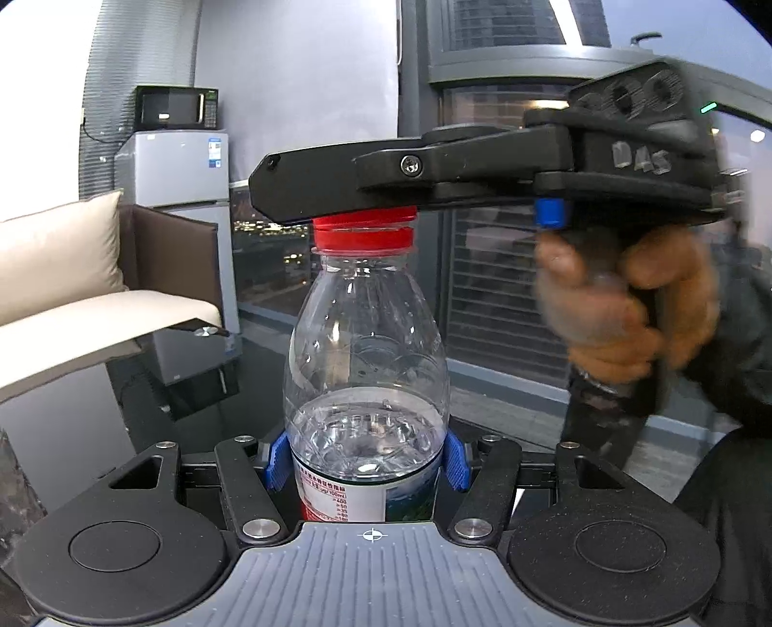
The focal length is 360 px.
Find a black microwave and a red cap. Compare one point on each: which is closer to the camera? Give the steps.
Black microwave: at (162, 107), depth ≈ 123.9 cm
Red cap: at (374, 229), depth ≈ 10.7 cm
Compare the depths: 10.7 < 123.9
Answer: red cap
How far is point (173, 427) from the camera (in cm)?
29.3
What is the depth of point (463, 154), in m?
0.081
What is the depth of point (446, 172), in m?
0.085
